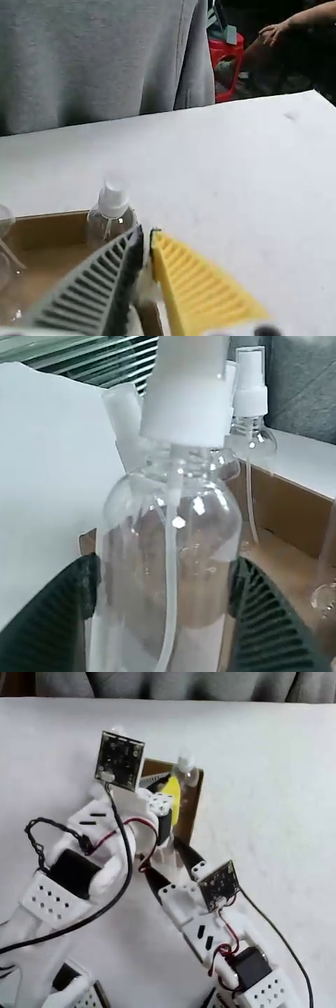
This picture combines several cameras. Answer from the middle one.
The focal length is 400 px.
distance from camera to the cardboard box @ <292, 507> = 308 mm.
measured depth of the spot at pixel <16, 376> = 692 mm.
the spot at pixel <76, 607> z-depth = 104 mm.
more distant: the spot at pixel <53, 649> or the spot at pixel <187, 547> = The spot at pixel <187, 547>.
